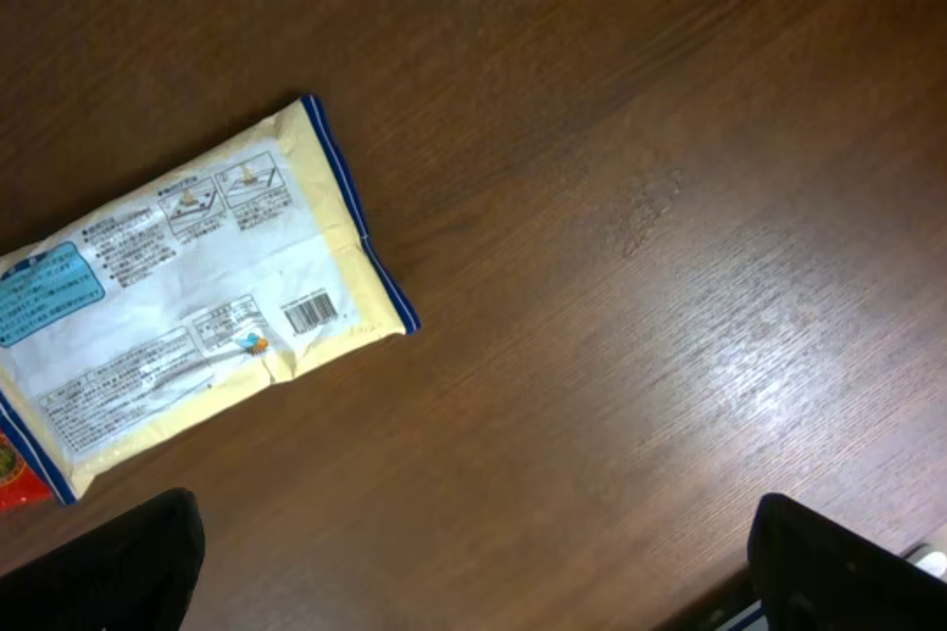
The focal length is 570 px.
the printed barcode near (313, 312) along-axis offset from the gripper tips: 20.5 centimeters
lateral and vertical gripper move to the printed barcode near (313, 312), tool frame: left by 8.7 centimeters, then down by 5.5 centimeters
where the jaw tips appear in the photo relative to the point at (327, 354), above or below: below
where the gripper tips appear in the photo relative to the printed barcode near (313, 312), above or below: below
